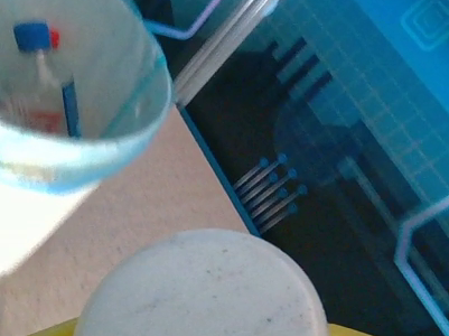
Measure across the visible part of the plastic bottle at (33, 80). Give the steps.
Real span ≈ 6.0 cm
Edge pixels: (14, 83), (71, 77)
Span in pixels = √((71 - 14)² + (83 - 77)²) = 57 px
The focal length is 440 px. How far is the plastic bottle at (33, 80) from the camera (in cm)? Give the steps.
Depth = focal length · real span / span in pixels = 440 · 6.0 / 57 = 46.3 cm
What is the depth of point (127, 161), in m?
0.342
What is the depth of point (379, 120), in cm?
73.1
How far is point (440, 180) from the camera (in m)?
0.676
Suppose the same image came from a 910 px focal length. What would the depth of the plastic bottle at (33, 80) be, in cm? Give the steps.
Depth = focal length · real span / span in pixels = 910 · 6.0 / 57 = 95.8 cm
